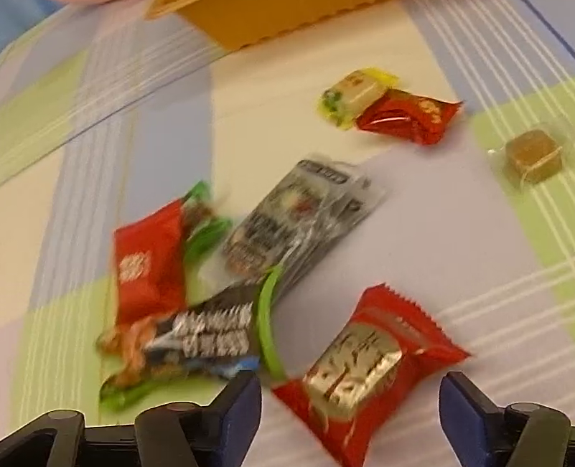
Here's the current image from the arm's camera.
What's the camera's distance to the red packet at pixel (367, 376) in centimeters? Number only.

17.4

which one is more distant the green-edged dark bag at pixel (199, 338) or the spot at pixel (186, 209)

spot at pixel (186, 209)

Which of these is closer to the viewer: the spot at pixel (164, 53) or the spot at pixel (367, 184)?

spot at pixel (367, 184)

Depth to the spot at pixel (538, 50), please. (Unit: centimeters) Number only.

26.9

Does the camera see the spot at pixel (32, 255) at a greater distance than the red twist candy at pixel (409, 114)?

Yes

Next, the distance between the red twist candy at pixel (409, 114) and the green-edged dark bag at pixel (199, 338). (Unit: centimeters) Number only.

14.5

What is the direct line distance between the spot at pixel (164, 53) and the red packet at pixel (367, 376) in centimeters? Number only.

37.4

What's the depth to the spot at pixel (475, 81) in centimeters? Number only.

27.6

